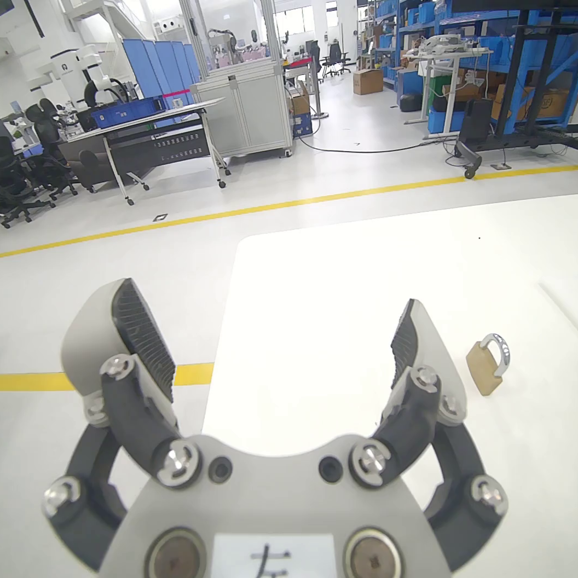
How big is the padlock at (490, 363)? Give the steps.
Real span ≈ 4.3 cm
Edge pixels: (479, 341), (500, 383)
Span in pixels = √((500 − 479)² + (383 − 341)²) = 47 px
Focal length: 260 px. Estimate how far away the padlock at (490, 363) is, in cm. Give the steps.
Distance from the camera = focal length × real span / span in pixels = 260 × 4.3 / 47 = 23.8 cm
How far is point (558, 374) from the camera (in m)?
0.25
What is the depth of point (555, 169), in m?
1.84
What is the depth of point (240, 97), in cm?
268.4
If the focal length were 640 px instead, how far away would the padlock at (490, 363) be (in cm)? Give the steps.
Distance from the camera = focal length × real span / span in pixels = 640 × 4.3 / 47 = 58.6 cm
